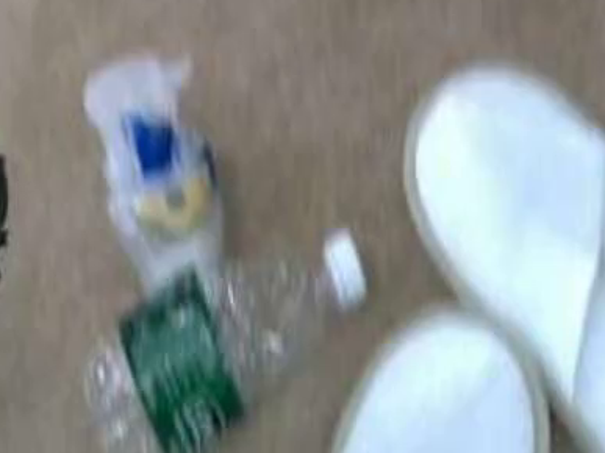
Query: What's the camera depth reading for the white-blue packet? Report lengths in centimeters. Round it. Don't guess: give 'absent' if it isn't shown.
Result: Somewhere near 46cm.
